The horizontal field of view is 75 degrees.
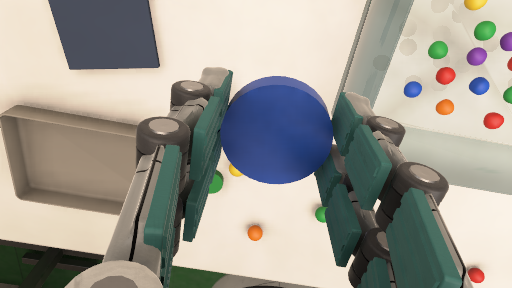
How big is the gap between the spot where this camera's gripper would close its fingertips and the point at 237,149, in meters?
0.021

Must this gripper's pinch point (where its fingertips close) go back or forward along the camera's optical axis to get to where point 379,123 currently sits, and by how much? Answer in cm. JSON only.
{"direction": "back", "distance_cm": 2.2}

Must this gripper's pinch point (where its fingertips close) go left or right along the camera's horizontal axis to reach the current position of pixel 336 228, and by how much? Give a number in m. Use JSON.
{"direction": "right", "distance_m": 0.022}

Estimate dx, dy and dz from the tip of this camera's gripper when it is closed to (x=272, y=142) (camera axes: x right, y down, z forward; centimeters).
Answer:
(-0.2, -0.1, 0.8)

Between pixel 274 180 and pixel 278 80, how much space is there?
1.97 inches

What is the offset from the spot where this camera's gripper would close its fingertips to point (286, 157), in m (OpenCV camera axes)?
(0.005, 0.006, 0.011)

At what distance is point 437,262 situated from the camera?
70 mm

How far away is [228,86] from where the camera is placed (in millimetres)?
141

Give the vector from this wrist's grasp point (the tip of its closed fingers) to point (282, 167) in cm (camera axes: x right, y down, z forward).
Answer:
(0.4, 1.1, 1.4)

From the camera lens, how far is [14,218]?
0.585 meters

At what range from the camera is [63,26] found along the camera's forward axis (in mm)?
413

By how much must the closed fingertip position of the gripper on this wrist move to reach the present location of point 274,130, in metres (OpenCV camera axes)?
(-0.001, -0.007, 0.004)

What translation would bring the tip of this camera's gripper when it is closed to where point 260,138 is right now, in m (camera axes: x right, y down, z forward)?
(-0.007, -0.003, 0.007)

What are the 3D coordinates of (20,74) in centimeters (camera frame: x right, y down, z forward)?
(-31.9, -9.4, 45.4)

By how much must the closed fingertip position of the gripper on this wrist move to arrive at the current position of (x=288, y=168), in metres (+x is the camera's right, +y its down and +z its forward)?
(0.006, 0.011, 0.014)

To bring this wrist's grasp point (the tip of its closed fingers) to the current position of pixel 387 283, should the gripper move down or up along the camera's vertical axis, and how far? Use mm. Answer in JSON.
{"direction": "down", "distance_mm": 40}

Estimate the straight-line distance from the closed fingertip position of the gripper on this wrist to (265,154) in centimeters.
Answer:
1.3

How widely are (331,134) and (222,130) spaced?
50 millimetres

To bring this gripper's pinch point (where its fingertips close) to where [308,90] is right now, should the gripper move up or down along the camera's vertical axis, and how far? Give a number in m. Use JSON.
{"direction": "up", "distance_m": 0.024}

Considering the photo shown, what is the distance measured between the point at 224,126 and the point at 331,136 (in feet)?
0.161
